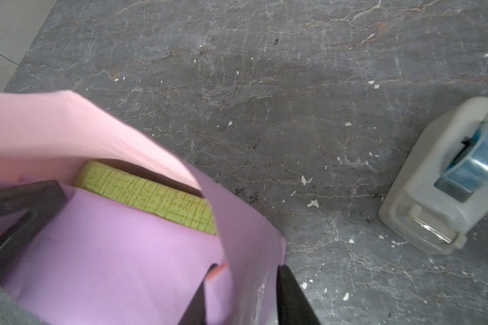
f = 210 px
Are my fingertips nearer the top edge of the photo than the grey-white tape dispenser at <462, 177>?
No.

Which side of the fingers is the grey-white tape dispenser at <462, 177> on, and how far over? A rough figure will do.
Right 16 cm.

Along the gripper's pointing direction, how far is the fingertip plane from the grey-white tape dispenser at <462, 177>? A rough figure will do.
7 cm.

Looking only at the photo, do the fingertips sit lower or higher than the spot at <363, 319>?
Higher.

